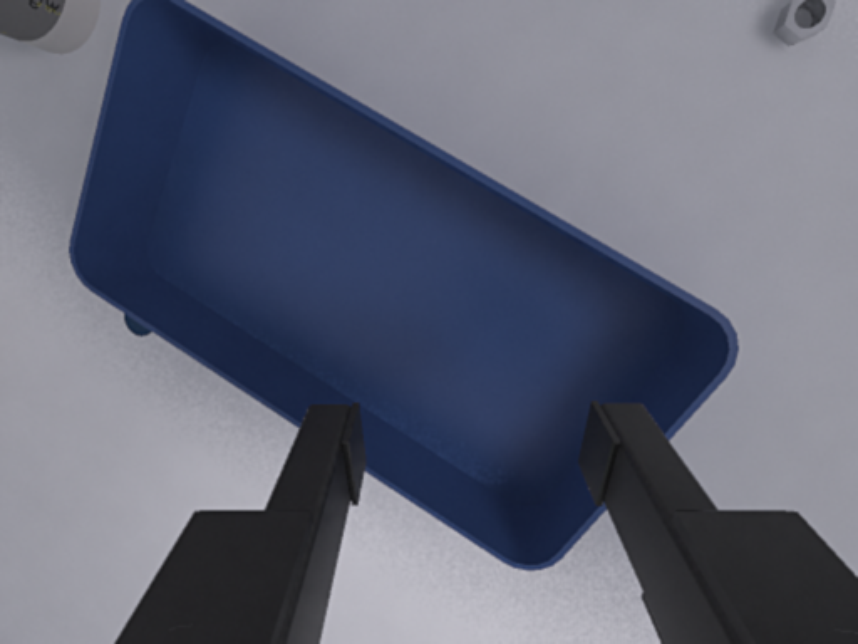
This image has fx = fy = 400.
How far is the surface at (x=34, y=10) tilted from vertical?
Approximately 0 deg.

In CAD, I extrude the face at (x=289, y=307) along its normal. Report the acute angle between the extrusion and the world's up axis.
Approximately 0 deg.

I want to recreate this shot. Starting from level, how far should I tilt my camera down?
Approximately 72 deg.

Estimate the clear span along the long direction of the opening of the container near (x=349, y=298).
Approximately 25cm.

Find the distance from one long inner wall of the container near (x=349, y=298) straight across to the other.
Approximately 12cm.

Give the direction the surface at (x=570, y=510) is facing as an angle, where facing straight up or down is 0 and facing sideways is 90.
Approximately 90 deg.

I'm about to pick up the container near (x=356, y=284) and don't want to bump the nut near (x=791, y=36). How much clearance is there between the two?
Approximately 9cm.

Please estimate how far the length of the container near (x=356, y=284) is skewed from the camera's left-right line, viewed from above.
Approximately 30 deg.

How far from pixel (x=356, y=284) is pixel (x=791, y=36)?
Approximately 19cm.

